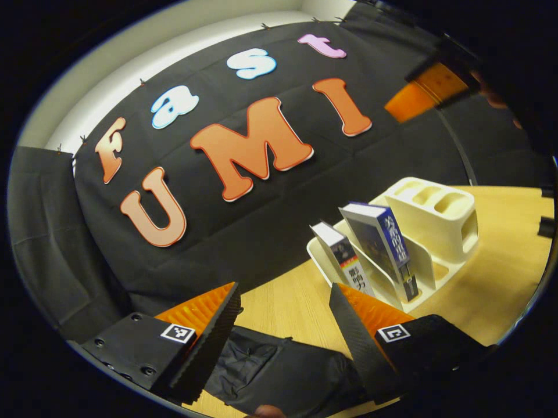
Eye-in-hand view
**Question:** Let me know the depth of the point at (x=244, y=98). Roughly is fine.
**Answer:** 47 cm

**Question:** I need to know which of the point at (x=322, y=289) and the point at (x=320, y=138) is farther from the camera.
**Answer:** the point at (x=320, y=138)

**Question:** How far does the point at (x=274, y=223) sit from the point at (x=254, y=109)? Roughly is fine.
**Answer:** 40 cm

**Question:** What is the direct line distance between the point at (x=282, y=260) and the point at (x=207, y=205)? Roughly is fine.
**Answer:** 31 cm

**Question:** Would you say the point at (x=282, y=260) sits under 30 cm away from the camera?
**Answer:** no

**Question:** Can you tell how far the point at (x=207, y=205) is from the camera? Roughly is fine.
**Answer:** 53 cm

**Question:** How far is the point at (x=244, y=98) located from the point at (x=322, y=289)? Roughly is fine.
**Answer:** 65 cm

